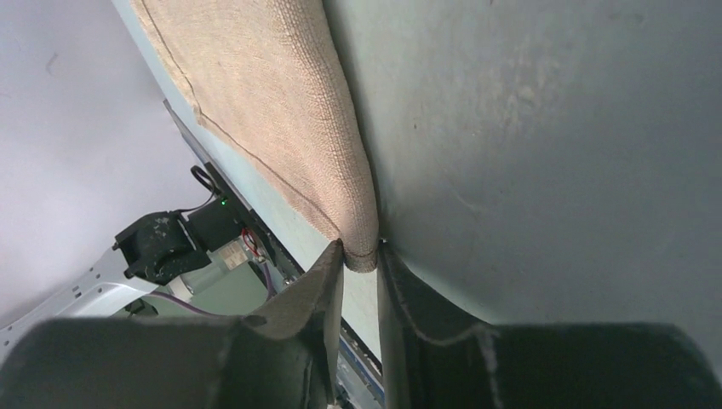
Q1. Can you see whether the spot at (292, 341) or the spot at (65, 48) is farther from the camera?
A1. the spot at (65, 48)

Q2. If I'm looking through this camera, how far away is the spot at (271, 380) in centimetres?
A2. 4.2 cm

Q3. does the spot at (629, 276) sit closer to the lens than the spot at (448, 250) does
(yes/no)
A3. yes

Q4. Checking: how far is the spot at (607, 247) from my camera right now in centimetres?
A4. 6.3 cm

Q5. Quick one: depth of the spot at (556, 270) in centimetres?
A5. 7.6 cm

